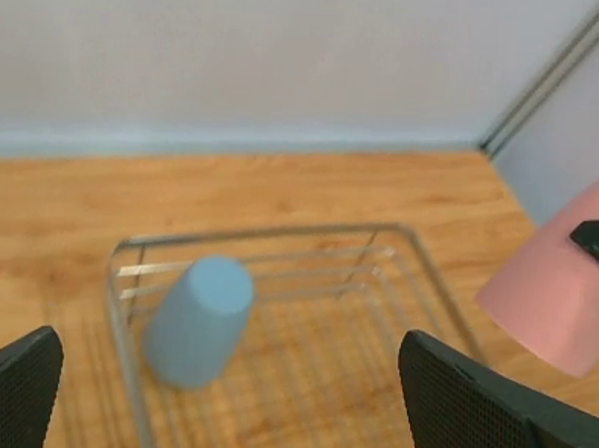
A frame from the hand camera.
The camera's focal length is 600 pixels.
Is the blue cup at (191, 337) more than 5.9 inches from the gripper's fingertips in a straight line? Write 1 for yes and 0 for no.
1
Looking at the picture, are the fingertips to the right or to the left of the pink cup at (557, 302)?
left
Would the fingertips end up beyond the pink cup at (557, 302) if the gripper moved forward exactly 2 inches? Write 1 for yes and 0 for no.
0
